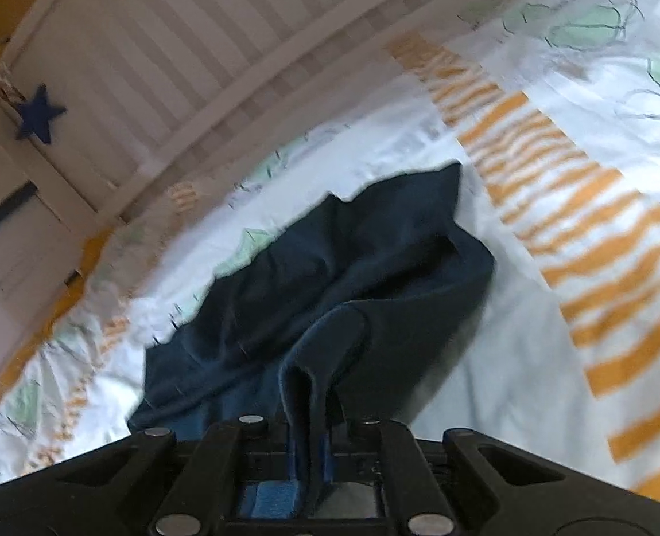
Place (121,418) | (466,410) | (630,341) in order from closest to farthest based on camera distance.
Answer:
(630,341)
(466,410)
(121,418)

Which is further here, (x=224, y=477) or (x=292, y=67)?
(x=292, y=67)

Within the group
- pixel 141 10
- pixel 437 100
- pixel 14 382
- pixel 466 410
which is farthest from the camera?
pixel 141 10

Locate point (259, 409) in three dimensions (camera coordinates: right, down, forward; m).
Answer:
(-0.056, 0.112, 0.326)

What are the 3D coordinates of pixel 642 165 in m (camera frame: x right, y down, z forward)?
(0.216, -0.075, 0.233)

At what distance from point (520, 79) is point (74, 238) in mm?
1504

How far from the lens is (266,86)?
1.239m

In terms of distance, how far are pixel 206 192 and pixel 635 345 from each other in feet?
4.176

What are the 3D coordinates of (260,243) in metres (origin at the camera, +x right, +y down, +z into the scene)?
(-0.115, -0.040, 0.702)

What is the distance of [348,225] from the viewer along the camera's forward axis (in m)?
0.424

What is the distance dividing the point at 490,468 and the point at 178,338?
516mm

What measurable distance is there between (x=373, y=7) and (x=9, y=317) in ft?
4.640

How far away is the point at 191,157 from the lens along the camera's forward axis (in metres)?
1.383

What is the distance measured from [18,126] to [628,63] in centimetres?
182.5

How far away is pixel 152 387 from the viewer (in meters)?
0.451

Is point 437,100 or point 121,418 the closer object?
point 121,418

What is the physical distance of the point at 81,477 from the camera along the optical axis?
0.063 m

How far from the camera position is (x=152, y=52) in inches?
46.92

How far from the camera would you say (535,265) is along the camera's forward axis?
0.817ft

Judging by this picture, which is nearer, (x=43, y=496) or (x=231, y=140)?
(x=43, y=496)

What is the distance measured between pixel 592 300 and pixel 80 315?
112.9 centimetres

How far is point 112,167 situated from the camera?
4.666 feet

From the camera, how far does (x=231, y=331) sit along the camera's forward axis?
0.377 m
